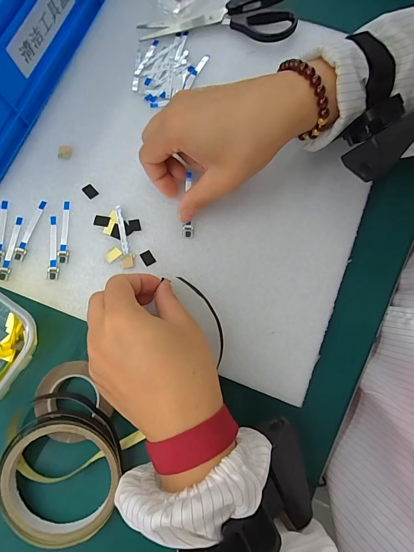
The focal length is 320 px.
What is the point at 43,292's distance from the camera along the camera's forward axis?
282 millimetres

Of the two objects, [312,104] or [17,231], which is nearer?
[312,104]

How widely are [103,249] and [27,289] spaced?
75 mm

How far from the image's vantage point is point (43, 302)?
281 mm

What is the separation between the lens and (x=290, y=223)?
0.988 ft

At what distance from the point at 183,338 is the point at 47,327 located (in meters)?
0.142

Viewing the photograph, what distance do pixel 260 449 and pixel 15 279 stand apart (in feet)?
0.802

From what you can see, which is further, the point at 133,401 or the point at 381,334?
the point at 381,334

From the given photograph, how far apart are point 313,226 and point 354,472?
0.211 meters

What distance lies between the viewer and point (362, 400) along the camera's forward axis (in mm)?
291

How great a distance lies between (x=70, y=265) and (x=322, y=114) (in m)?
0.239

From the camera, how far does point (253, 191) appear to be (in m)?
0.305

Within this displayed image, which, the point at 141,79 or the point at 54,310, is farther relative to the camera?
the point at 141,79

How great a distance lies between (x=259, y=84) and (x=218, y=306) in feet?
0.574

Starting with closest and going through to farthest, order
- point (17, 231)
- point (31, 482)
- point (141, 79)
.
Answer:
1. point (31, 482)
2. point (17, 231)
3. point (141, 79)

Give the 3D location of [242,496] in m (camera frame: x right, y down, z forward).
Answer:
(0.019, 0.117, 0.169)

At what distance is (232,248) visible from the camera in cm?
29.2

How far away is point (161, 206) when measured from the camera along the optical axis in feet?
0.983

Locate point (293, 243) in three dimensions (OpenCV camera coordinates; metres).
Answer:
(0.080, -0.030, 0.295)

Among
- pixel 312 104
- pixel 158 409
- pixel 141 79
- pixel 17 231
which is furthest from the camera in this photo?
pixel 141 79

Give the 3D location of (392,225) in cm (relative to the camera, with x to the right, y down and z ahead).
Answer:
(17.7, -4.9, 30.4)

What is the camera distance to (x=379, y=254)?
30.4 cm

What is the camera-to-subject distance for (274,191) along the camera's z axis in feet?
1.009
